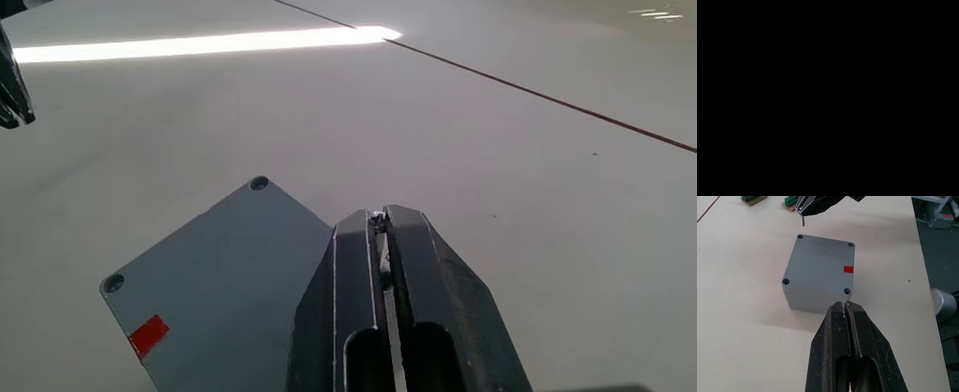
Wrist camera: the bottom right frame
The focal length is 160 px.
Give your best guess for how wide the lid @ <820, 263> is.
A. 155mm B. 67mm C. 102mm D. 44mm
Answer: B
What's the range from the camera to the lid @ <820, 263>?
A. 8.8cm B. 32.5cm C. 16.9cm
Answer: C
